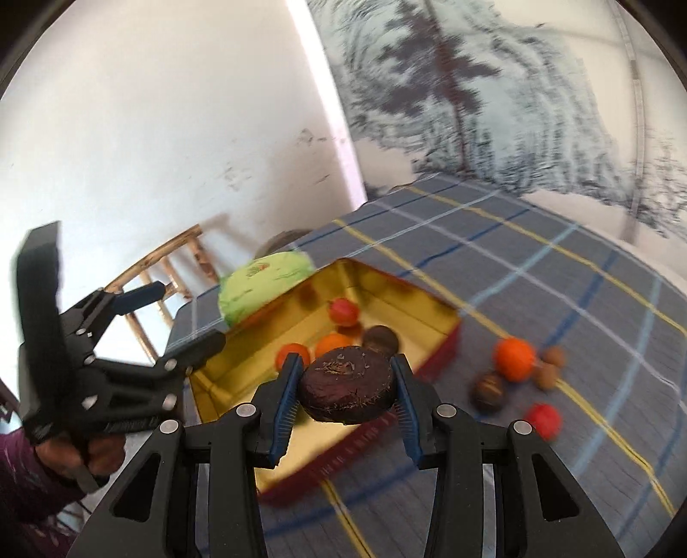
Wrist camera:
Query: Which one is more distant from the lens: the surface at x=389, y=468 or the surface at x=368, y=161?
Result: the surface at x=368, y=161
Query: Give me the range from the camera to the surface at x=286, y=173.
Result: 95.5cm
Query: Please compare the surface at x=337, y=410 and the surface at x=382, y=342 and say which is nearer to the camera.
Result: the surface at x=337, y=410
Query: How far do you reckon the surface at x=368, y=161 is from the surface at x=389, y=468?
Result: 100.3cm
